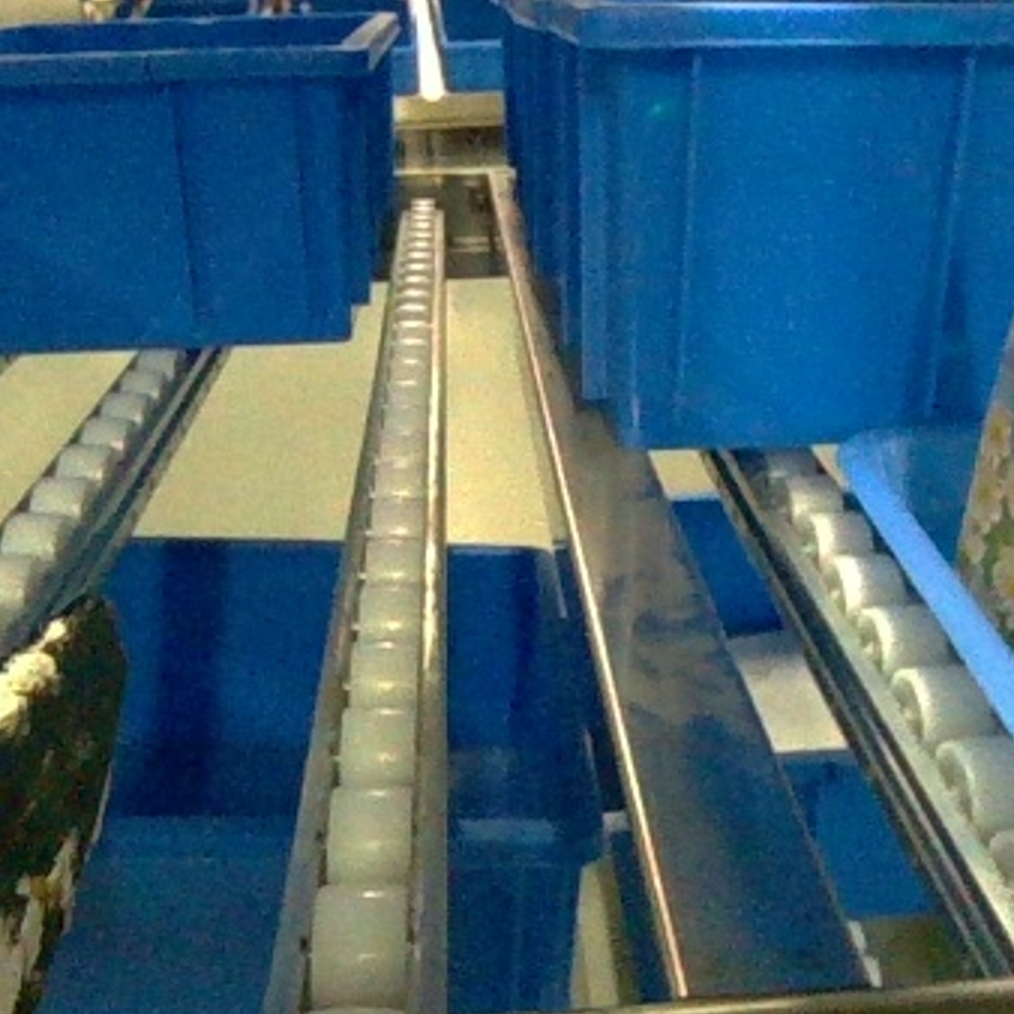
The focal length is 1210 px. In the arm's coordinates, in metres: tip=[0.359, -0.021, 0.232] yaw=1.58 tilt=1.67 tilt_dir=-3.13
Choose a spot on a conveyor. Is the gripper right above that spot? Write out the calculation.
Conveyor: at (394, 604)
Where the gripper would land: below the image
Error right in the image ≈ -0.060 m
Error up in the image ≈ 0.262 m
Image right, in the arm's axes = (cos(yaw), sin(yaw)) = (cos(1.58), sin(1.58)) = (-0.009, 1.000)
Image up, in the arm's axes = (-sin(yaw), cos(yaw)) = (-1.000, -0.009)
Move = error right × image right + error up × image up = -0.060 × (-0.009, 1.000) + 0.262 × (-1.000, -0.009) = (-0.261, -0.062) m
New position = tip + move = (0.359, -0.021) + (-0.261, -0.062) = (0.098, -0.083) m
Distance to move = √((-0.261)² + (-0.062)²) = 0.268 m
Lined up (within 0.02 m)? 0.268 ≥ 0.02, so no
